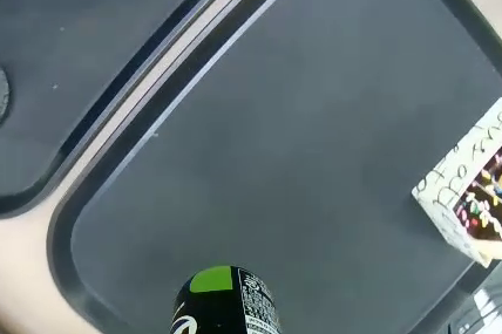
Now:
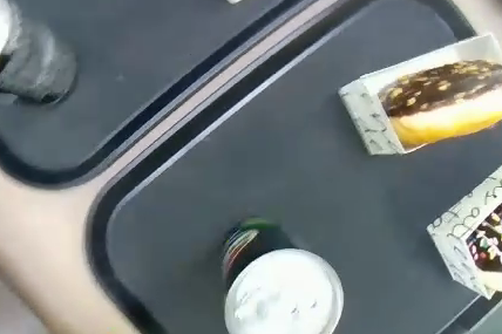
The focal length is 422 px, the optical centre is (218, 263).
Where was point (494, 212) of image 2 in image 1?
[484, 169]
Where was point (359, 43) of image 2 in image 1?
[309, 0]
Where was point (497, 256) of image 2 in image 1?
[490, 223]
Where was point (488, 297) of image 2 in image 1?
[485, 264]
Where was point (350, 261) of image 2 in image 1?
[333, 239]
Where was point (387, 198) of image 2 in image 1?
[365, 166]
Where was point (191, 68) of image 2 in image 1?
[128, 62]
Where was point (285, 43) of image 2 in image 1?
[226, 15]
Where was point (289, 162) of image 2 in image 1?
[250, 144]
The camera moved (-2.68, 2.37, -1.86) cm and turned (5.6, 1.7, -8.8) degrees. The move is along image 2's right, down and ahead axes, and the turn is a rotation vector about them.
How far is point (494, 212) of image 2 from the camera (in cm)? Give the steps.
Same point in image 1: (484, 169)
Lens distortion: too large to triangulate
Depth by eye ≈ 25.2 cm
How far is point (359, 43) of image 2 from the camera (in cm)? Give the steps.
Same point in image 1: (309, 0)
Lens distortion: too large to triangulate
Depth by eye ≈ 26.1 cm
